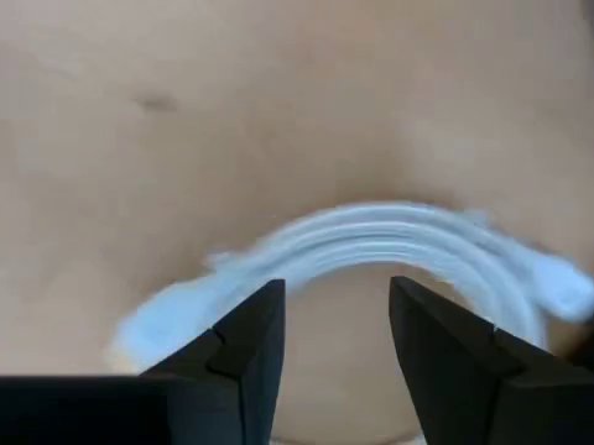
Checking: how far is the point at x=541, y=37 from my camera right now?
134 millimeters
Let me know the depth of the point at x=162, y=69.
124 millimeters
How far does the camera sit from the point at x=421, y=73?
134 millimeters
Depth reading at the point at x=482, y=203?
154 millimeters
Work out how far the point at x=329, y=139 is from the camera's viewpoint.
138 millimeters
In this picture, how far from the camera is the point at x=592, y=104?
144 millimeters
I need the actual distance from the point at x=592, y=104 to the point at x=482, y=203, not the on-screen one.
52 millimeters
what depth is the point at x=20, y=355 at
154 millimeters
